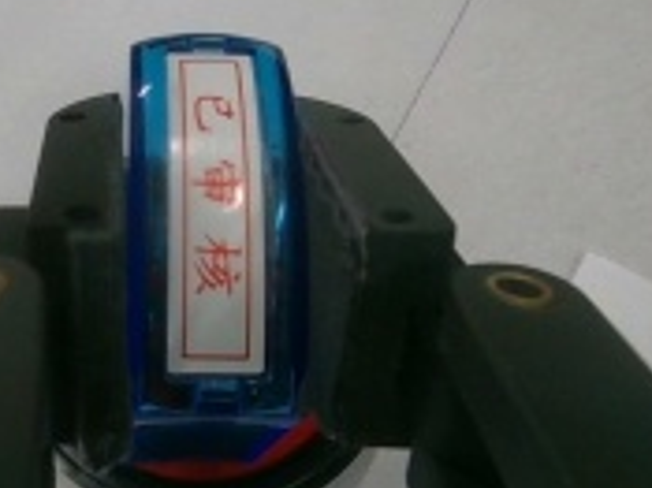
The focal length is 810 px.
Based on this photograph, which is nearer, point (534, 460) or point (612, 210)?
point (534, 460)

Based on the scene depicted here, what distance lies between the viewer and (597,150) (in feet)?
0.571

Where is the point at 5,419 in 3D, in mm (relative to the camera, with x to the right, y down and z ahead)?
(-24, 14, 59)

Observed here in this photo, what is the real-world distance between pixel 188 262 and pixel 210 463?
4.4 centimetres

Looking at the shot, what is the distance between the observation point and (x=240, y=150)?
94 mm

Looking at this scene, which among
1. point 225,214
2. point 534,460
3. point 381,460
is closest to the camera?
point 534,460

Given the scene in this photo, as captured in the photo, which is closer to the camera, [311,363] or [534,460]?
[534,460]

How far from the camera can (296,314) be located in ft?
0.312

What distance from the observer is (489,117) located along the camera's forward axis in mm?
174

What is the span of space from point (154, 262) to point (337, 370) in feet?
0.076

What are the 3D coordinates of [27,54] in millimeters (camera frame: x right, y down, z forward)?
(-64, -41, 166)

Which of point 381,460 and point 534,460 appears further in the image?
point 381,460

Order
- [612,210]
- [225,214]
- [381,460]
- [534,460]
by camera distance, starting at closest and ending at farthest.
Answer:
[534,460] → [225,214] → [381,460] → [612,210]

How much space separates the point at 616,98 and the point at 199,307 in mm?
120

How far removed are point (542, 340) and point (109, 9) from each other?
13.1 centimetres

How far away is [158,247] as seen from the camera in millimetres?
90

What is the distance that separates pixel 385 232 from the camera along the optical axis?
83 mm

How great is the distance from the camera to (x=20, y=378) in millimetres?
63

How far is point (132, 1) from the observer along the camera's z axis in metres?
0.174

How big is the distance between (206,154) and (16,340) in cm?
3.5

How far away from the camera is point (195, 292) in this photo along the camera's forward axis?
0.090m

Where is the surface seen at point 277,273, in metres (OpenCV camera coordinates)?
(-0.006, 0.003, 0.094)

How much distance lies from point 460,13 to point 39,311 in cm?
13.5
